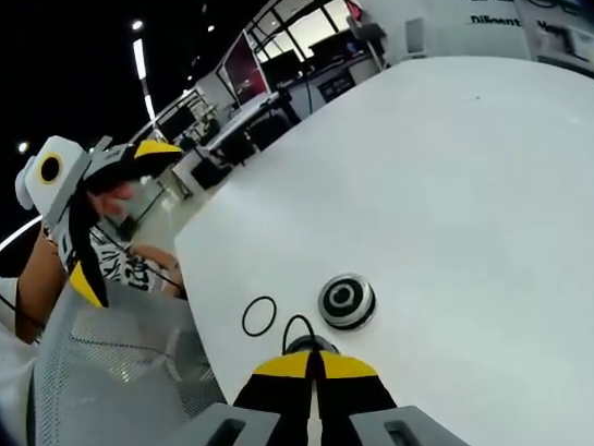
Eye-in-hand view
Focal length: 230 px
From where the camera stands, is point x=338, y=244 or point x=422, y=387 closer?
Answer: point x=422, y=387
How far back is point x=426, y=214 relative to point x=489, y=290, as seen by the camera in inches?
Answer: 3.1 in
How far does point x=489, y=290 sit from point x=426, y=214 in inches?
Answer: 3.8 in
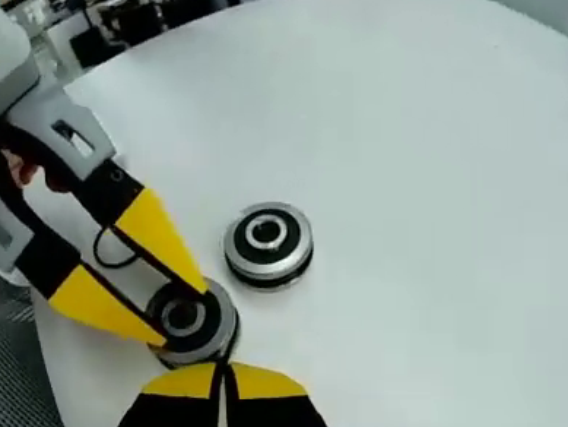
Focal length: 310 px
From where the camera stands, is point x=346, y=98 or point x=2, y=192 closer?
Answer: point x=2, y=192
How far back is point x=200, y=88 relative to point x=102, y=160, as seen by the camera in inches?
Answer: 7.1 in
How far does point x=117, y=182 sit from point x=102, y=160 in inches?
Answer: 0.5 in
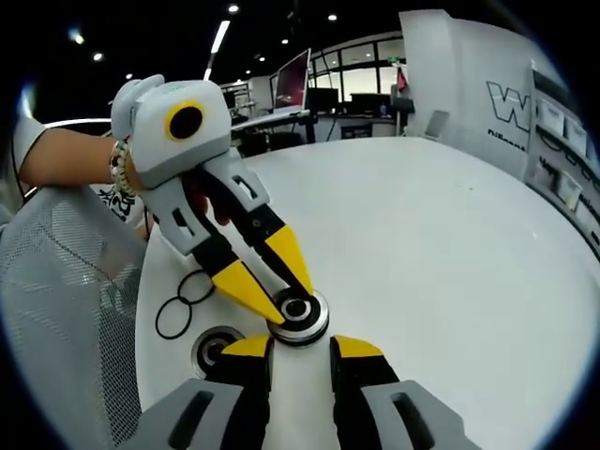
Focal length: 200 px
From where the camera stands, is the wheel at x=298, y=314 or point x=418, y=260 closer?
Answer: the wheel at x=298, y=314
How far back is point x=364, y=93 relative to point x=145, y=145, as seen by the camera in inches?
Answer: 92.1 in
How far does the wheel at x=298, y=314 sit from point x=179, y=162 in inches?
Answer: 5.0 in
